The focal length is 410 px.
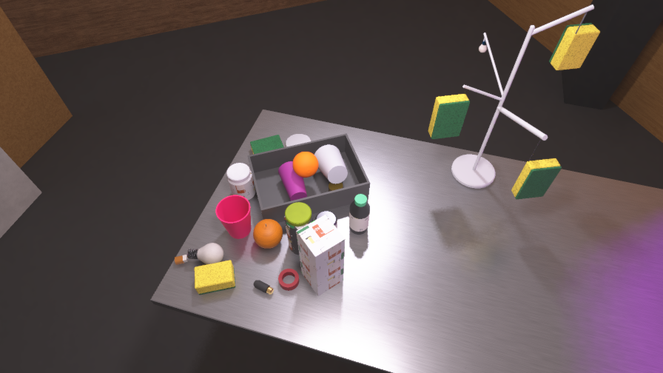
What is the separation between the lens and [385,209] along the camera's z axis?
115.2 cm

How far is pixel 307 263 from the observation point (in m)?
0.929

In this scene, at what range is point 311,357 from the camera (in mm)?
1650

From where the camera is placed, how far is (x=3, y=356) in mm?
1657

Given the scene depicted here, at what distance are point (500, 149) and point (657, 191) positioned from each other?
1.182 m

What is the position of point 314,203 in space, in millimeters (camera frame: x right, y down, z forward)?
(-47, 45, 1106)

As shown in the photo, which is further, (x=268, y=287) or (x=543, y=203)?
(x=543, y=203)

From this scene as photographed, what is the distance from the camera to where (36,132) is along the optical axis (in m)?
2.318

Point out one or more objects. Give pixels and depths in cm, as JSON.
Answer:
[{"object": "cup", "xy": [331, 163], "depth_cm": 112.9}, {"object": "sponge", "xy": [448, 116], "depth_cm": 99.0}, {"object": "jar", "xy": [296, 221], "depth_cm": 94.8}]

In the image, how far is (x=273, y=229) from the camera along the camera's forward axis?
1.034 metres

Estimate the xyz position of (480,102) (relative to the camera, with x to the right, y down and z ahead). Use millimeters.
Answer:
(942, -531, 2600)

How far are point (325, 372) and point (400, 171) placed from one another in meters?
0.893

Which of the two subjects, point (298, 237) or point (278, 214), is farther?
point (278, 214)

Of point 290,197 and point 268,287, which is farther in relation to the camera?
point 290,197

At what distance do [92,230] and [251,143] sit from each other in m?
1.248

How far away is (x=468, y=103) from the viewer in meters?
0.965

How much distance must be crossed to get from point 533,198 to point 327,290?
64.9cm

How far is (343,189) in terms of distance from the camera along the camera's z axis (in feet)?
3.609
